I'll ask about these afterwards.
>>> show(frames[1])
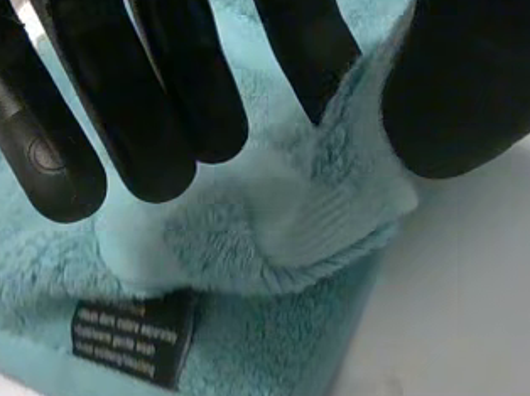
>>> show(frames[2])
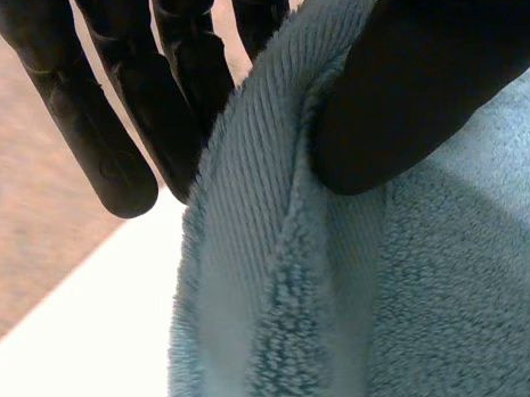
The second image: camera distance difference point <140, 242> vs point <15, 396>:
5 in.
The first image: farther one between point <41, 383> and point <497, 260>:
Point <41, 383>.
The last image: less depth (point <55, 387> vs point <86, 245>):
Point <55, 387>.
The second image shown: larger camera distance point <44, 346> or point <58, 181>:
Point <58, 181>.
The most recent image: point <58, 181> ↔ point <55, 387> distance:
13 in.
